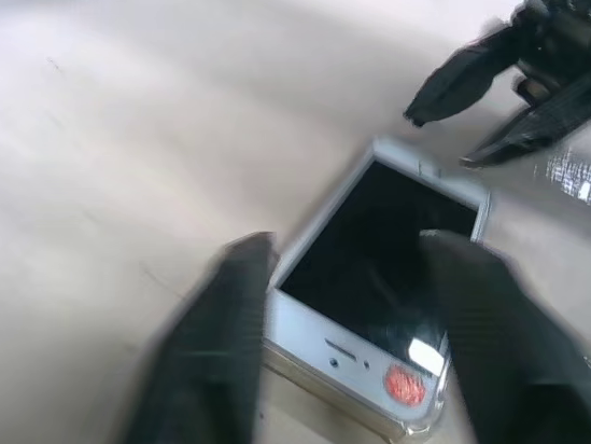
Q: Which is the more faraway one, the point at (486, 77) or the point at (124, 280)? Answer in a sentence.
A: The more distant is the point at (486, 77).
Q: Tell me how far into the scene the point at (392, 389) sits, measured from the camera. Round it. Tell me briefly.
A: Roughly 5 in from the viewpoint.
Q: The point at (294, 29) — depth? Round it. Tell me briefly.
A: Roughly 11 in.
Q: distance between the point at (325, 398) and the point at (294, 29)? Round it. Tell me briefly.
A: ~10 in
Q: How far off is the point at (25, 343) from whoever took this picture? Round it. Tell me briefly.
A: Roughly 4 in.
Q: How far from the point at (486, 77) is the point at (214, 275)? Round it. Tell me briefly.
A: Roughly 6 in.
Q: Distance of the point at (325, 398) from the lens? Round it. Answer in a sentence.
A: The camera is 4 in from the point at (325, 398).
